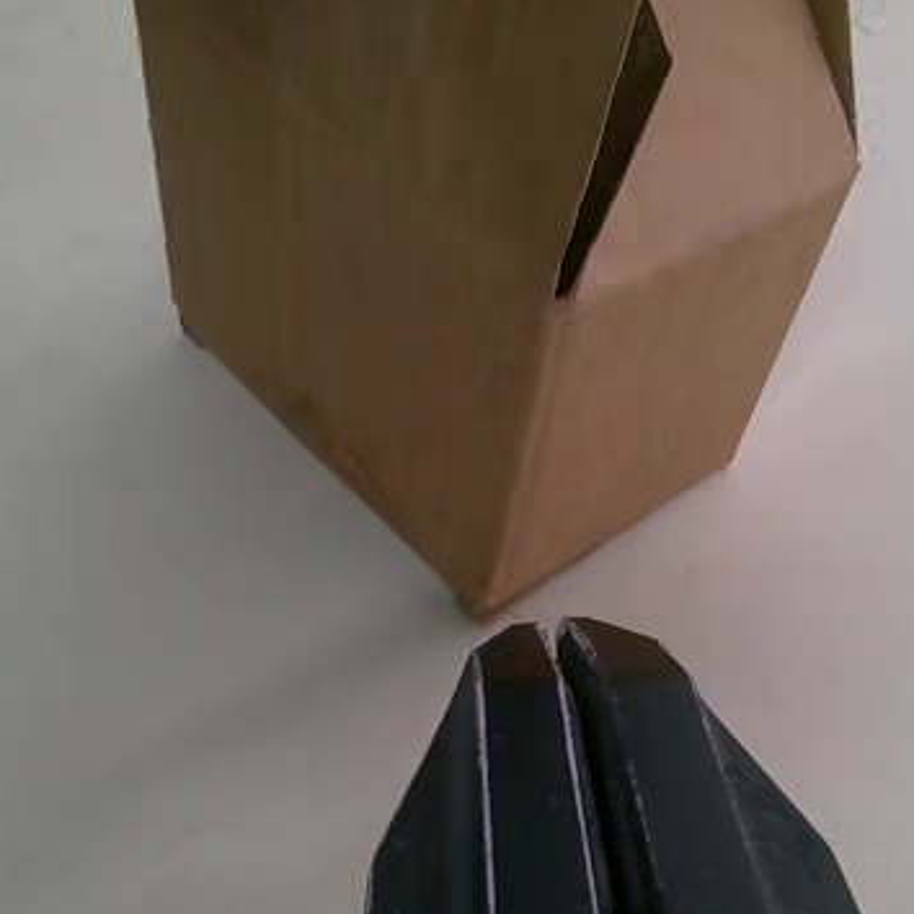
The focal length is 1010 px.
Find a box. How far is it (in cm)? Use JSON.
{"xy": [499, 238], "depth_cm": 13.6}
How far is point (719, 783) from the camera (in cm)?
6.8
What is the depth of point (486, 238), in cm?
13.8
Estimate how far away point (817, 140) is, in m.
0.16
